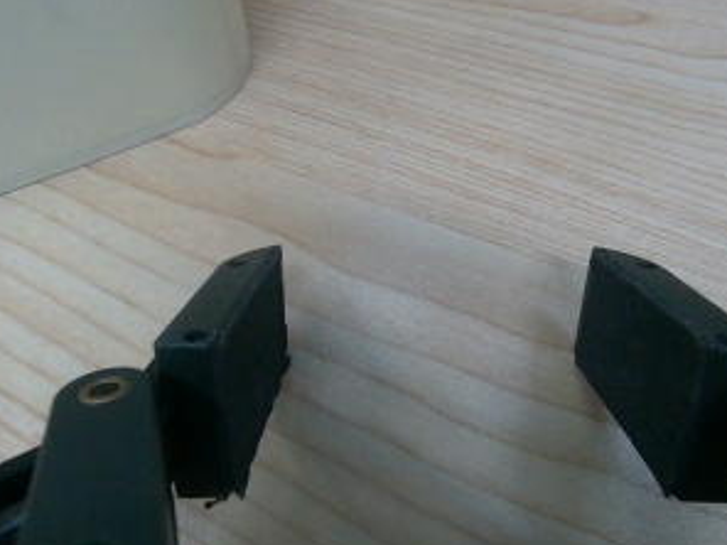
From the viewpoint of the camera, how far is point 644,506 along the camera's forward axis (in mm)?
92

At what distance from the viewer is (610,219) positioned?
122mm

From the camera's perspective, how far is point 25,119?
0.389 feet

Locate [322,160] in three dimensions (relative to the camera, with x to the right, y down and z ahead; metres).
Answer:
(-0.010, -0.028, 0.133)

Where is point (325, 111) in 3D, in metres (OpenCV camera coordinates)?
(-0.010, -0.043, 0.142)

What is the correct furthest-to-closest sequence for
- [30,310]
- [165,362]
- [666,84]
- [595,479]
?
[666,84] → [30,310] → [595,479] → [165,362]

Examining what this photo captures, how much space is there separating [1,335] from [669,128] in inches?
6.49

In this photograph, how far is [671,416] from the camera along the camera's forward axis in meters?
0.068

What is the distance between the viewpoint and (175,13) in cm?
11.7

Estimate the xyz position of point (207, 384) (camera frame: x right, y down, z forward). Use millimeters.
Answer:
(-19, 13, 65)

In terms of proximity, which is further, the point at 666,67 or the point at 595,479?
the point at 666,67

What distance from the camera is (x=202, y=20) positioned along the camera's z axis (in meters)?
0.123

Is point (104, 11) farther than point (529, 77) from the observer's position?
No

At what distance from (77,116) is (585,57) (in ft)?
0.441

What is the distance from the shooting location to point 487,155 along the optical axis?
133 mm

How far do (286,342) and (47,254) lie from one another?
0.201ft

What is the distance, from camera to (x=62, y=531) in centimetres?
4.5

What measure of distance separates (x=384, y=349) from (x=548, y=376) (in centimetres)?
3.3

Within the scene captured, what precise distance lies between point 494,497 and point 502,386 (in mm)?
20

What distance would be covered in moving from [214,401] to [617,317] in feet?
0.194

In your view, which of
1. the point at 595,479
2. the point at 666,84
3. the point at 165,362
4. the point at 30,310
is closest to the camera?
the point at 165,362

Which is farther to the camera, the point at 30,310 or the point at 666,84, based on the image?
the point at 666,84

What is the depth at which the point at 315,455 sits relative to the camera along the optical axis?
0.099m
